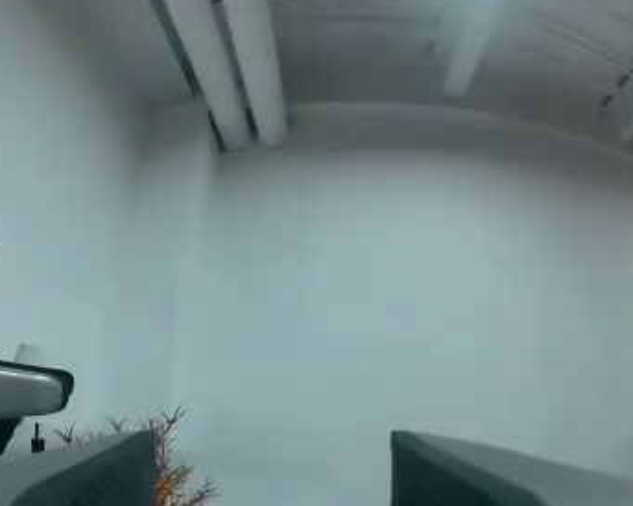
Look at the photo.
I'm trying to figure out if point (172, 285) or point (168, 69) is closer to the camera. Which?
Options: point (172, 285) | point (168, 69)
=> point (172, 285)
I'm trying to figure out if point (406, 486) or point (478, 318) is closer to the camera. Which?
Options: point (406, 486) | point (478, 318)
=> point (406, 486)
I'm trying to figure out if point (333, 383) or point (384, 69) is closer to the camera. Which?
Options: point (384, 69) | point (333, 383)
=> point (333, 383)
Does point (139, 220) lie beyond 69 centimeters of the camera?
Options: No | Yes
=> Yes
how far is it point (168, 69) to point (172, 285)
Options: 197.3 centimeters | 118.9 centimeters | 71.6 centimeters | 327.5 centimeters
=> 118.9 centimeters
